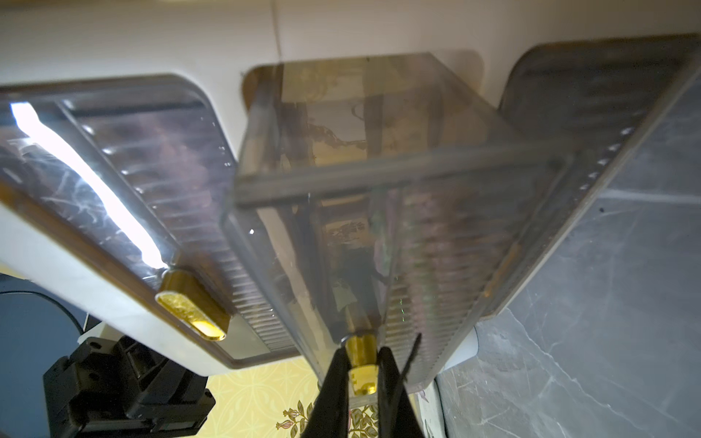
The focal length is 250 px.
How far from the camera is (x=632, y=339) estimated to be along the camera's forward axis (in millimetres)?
122

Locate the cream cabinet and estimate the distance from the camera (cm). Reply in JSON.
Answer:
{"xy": [151, 38], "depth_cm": 5.4}

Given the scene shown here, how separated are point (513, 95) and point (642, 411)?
163 mm

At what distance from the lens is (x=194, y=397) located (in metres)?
0.194

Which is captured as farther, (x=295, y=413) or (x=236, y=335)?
(x=295, y=413)

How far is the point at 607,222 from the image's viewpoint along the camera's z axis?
0.414 ft

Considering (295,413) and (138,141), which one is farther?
(295,413)

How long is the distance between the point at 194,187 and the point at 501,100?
98mm

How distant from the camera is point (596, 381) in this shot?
5.65 inches

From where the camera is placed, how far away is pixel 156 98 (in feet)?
0.200

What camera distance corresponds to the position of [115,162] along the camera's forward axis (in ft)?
0.228

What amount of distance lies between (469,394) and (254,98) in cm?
37.4

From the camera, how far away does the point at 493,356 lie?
24.4 centimetres

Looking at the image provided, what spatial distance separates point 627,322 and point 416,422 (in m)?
0.135

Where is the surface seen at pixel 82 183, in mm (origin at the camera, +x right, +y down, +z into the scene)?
(-81, -10, 73)

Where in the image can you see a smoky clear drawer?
(379, 181)

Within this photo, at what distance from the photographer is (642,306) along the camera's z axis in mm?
116

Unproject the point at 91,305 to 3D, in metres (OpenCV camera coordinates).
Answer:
(-0.118, 0.035, 0.109)

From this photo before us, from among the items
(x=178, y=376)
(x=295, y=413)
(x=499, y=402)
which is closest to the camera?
(x=178, y=376)

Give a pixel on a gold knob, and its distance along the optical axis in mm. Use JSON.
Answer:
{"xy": [362, 366], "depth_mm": 89}
